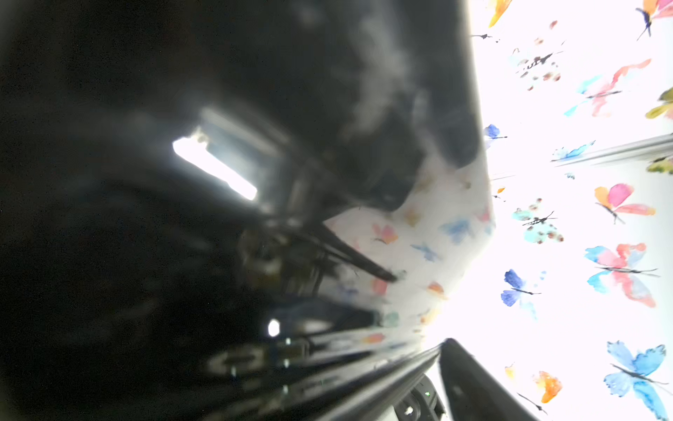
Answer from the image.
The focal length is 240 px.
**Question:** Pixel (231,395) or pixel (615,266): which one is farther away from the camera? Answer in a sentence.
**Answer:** Between pixel (231,395) and pixel (615,266), the one lying at greater depth is pixel (615,266).

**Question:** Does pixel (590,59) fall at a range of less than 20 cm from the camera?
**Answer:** no

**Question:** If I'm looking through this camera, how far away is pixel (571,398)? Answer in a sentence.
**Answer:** From the lens, pixel (571,398) is about 57.8 cm away.

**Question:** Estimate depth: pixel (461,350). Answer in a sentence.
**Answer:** Pixel (461,350) has a depth from the camera of 8.0 cm.

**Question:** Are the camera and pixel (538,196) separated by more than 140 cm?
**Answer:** no

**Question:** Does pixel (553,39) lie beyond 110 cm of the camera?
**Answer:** no

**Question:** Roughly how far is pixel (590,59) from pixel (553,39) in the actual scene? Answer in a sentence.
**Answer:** The actual distance between pixel (590,59) and pixel (553,39) is close to 9.9 cm.

